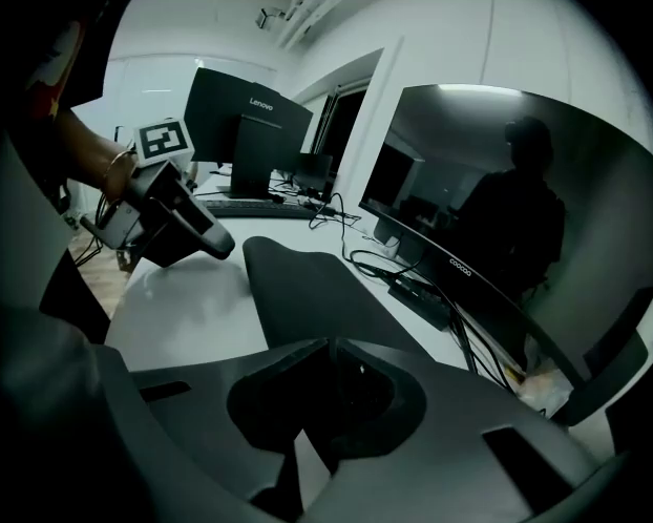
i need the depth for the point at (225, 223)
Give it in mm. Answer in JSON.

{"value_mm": 347}

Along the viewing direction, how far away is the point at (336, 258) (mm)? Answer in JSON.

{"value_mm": 341}

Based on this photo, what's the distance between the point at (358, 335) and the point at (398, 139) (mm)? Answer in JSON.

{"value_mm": 431}

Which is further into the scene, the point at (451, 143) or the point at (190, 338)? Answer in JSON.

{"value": "point at (451, 143)"}

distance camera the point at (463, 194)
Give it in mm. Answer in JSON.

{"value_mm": 211}

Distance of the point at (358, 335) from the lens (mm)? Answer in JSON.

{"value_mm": 178}

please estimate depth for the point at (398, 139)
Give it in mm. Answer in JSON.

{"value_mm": 310}

